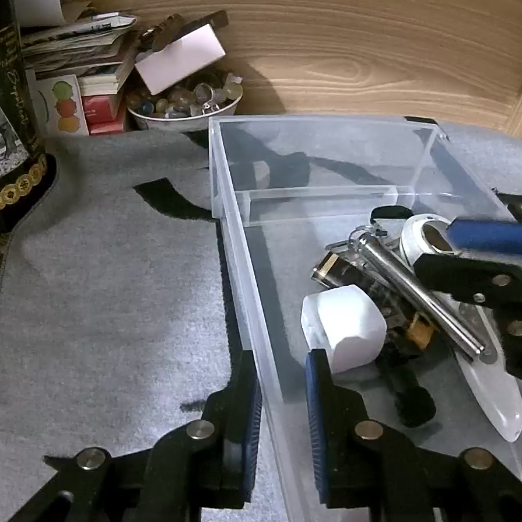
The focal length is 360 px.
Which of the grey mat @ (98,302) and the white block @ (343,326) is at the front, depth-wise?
the white block
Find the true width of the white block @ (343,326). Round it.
0.04 m
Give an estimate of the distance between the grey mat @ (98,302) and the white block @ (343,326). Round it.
0.14 m
